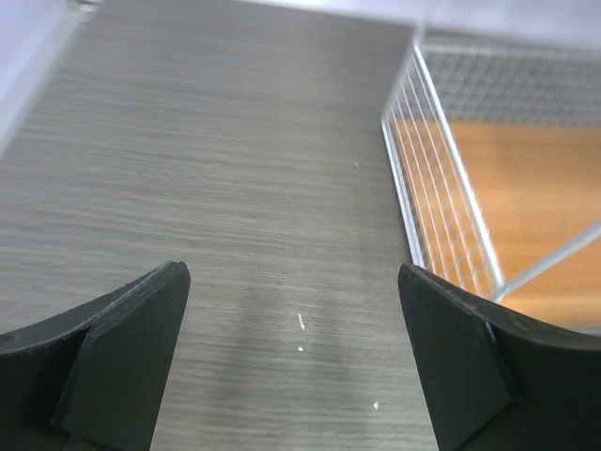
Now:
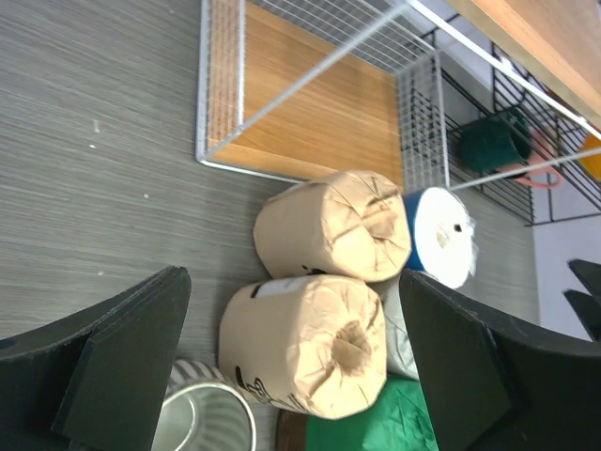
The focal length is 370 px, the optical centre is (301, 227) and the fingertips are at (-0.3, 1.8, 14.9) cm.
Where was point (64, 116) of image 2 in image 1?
[266, 318]
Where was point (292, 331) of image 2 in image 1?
out of view
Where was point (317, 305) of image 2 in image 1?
out of view
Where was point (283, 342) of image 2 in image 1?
out of view
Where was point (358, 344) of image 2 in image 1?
out of view
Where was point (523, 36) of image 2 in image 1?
out of view
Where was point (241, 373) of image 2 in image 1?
out of view
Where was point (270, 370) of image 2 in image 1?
out of view
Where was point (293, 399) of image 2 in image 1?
out of view
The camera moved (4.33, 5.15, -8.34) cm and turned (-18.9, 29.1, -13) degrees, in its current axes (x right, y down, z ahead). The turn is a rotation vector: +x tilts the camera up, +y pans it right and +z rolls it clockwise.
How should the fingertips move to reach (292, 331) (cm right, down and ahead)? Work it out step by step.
In image 1: out of view, so can't triangulate
Depth by eye ≈ 25.0 cm
Right of the camera = (x − centre x) × depth / focal length = (292 − 301) × 25.0 / 370 = -0.6 cm
Down from the camera = (y − centre y) × depth / focal length = (331 − 227) × 25.0 / 370 = 7.0 cm
Offset = (right, down, depth) − fingertips = (-0.6, 7.0, 25.0) − (-0.3, 1.8, 14.9) = (-0.3, 5.2, 10.1) cm
If I closed now, would that point be between the fingertips? no
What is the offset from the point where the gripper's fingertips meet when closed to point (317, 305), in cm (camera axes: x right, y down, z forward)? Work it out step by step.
In image 1: out of view, so can't triangulate
Depth by eye ≈ 25.8 cm
Right of the camera = (x − centre x) × depth / focal length = (317 − 301) × 25.8 / 370 = 1.1 cm
Down from the camera = (y − centre y) × depth / focal length = (305 − 227) × 25.8 / 370 = 5.4 cm
Offset = (right, down, depth) − fingertips = (1.1, 5.4, 25.8) − (-0.3, 1.8, 14.9) = (1.4, 3.6, 10.9) cm
If I closed now, would that point be between the fingertips? no
